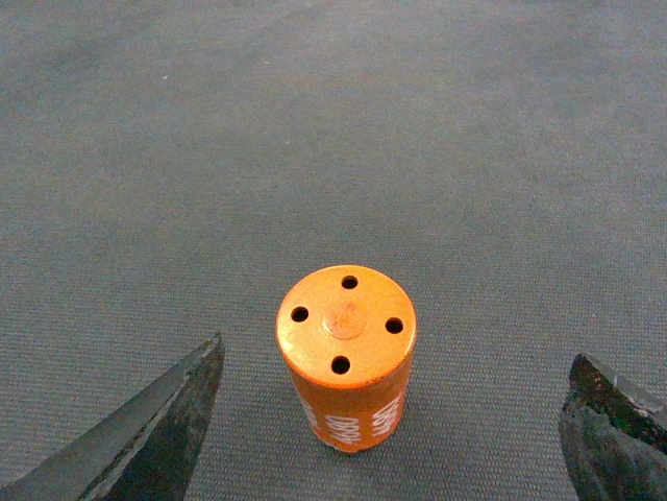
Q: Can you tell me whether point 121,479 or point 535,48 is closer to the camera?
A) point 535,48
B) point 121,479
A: B
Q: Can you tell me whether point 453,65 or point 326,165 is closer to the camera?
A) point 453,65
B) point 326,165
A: B
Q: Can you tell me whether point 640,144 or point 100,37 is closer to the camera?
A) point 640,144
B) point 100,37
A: A
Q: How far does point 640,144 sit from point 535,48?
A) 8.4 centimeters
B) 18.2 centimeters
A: B
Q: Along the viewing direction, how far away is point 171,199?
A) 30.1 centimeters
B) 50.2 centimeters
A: A
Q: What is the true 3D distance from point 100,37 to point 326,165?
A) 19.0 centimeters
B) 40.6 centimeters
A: B
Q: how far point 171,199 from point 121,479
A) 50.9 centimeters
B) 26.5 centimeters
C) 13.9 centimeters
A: B
